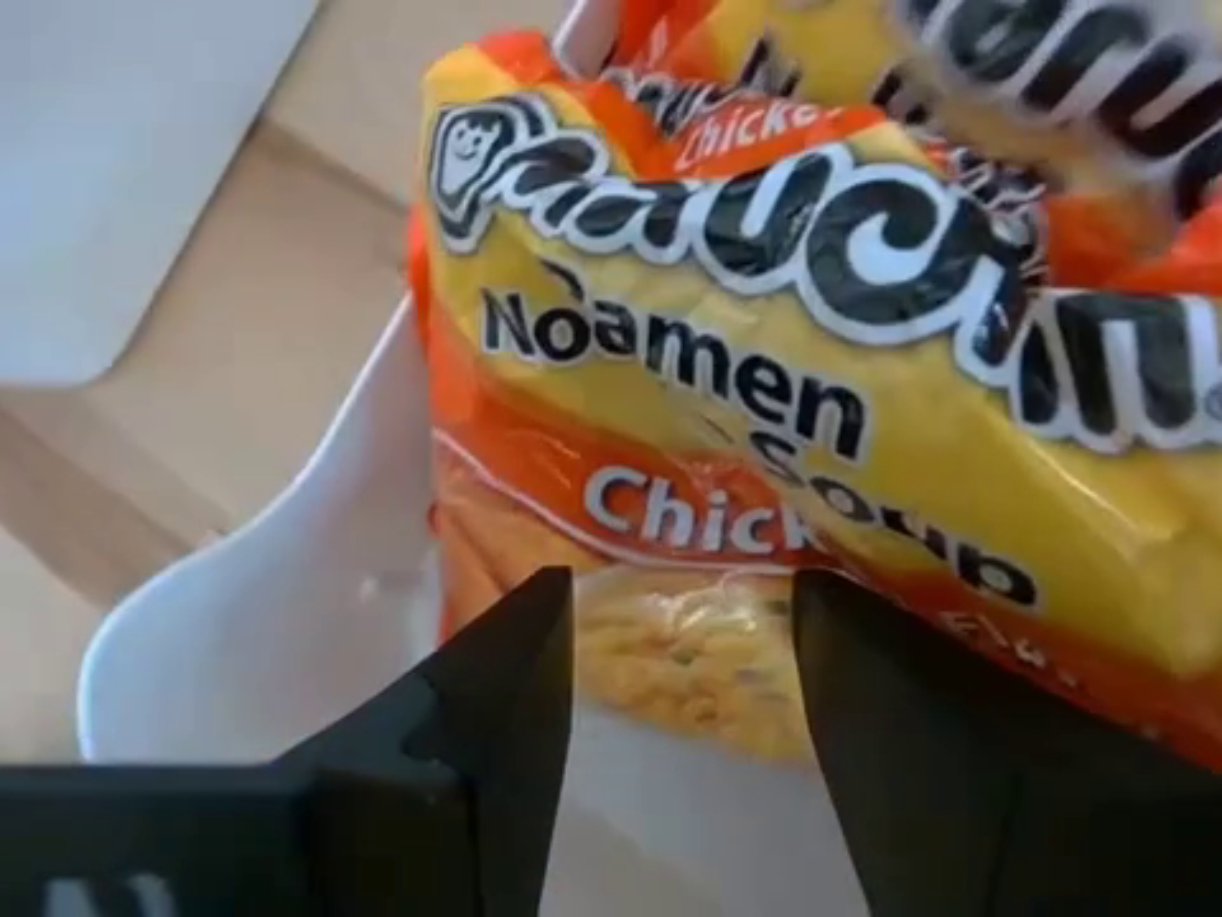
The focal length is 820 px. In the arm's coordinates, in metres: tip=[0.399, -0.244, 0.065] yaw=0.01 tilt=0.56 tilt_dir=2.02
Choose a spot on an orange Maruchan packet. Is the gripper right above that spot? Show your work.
Orange Maruchan packet: at (808, 485)
Spot straight below the gripper: (687, 603)
Gap right in the image ≈ 0.017 m
Gap up in the image ≈ 0.012 m
Image right, in the arm's axes = (cos(yaw), sin(yaw)) = (cos(0.01), sin(0.01)) = (1.000, 0.010)
Image up, in the arm's axes = (-sin(yaw), cos(yaw)) = (-0.010, 1.000)
Move = gap right × image right + gap up × image up = 0.017 × (1.000, 0.010) + 0.012 × (-0.010, 1.000) = (0.017, 0.012) m
Target = tip + move = (0.399, -0.244) + (0.017, 0.012) = (0.416, -0.232) m
Distance to move = √(0.017² + 0.012²) = 0.021 m
Lined up (within 0.02 m)? 0.021 ≥ 0.02, so no
